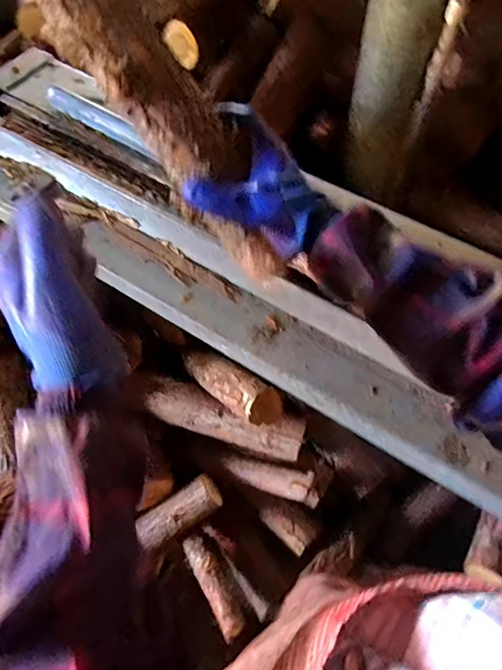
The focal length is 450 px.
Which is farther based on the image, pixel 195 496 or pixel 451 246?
pixel 195 496

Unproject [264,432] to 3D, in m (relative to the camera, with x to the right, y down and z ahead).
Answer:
(0.033, 0.237, 1.103)

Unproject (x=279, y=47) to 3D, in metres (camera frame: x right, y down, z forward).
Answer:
(0.083, -0.826, 1.306)

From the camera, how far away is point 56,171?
2.477ft

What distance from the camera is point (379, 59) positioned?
107.2 centimetres

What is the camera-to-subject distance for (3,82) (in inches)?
35.15

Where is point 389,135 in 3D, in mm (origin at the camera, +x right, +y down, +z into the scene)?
(385, -552, 1259)

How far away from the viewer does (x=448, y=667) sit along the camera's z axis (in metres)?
0.21

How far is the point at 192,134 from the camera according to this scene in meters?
0.39

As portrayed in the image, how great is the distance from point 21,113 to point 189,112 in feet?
2.16

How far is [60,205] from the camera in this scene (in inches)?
29.30

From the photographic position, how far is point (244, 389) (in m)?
0.98

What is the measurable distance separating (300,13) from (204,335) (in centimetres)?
105.5

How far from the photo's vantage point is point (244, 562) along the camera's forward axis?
3.671ft

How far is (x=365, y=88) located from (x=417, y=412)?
3.082ft

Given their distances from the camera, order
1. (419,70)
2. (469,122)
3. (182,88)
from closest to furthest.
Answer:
1. (182,88)
2. (419,70)
3. (469,122)

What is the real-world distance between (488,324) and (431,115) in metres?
1.07

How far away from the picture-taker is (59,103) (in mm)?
849

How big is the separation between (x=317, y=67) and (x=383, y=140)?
28.6 centimetres

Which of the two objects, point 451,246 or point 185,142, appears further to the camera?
point 451,246

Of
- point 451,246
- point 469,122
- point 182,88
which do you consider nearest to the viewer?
point 182,88

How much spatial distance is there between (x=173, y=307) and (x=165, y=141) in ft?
0.95

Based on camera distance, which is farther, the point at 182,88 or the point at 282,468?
the point at 282,468
